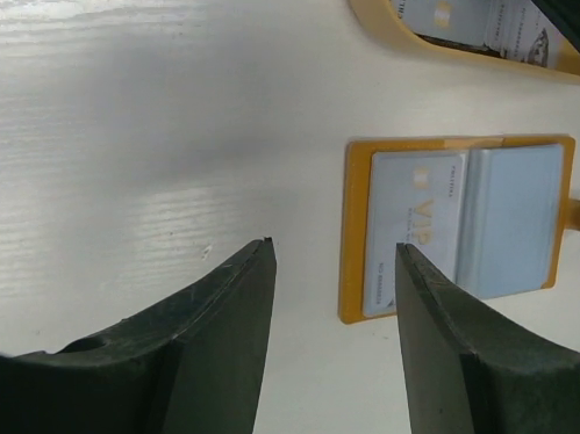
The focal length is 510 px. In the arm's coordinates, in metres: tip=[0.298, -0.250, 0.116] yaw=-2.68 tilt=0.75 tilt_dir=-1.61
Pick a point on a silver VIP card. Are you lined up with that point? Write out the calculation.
Silver VIP card: pixel (419, 178)
Spot straight below the gripper: (254, 179)
Gap right in the picture ≈ 0.089 m
Gap up in the picture ≈ -0.005 m
Picture right, in the arm's axes = (cos(yaw), sin(yaw)) = (cos(-2.68), sin(-2.68)) = (-0.895, -0.445)
Picture up, in the arm's axes = (-sin(yaw), cos(yaw)) = (0.445, -0.895)
Move = gap right · picture right + gap up · picture up = 0.089 · (-0.895, -0.445) + (-0.005) · (0.445, -0.895) = (-0.082, -0.035) m
Goal = tip + move = (0.298, -0.250) + (-0.082, -0.035) = (0.216, -0.285) m
Length of the move = √((-0.082)² + (-0.035)²) = 0.089 m
Lined up (within 0.02 m)? 0.089 ≥ 0.02, so no
